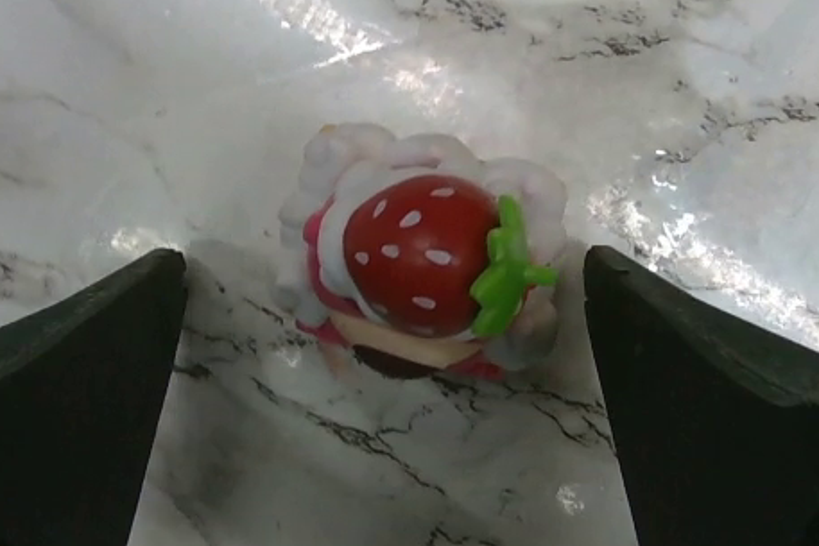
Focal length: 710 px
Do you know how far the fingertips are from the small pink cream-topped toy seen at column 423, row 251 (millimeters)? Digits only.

66

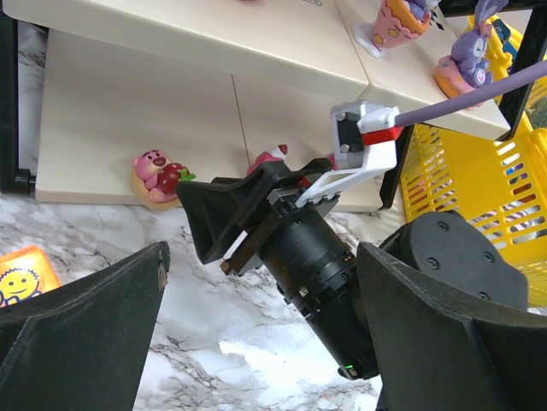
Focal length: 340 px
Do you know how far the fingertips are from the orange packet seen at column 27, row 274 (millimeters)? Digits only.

260

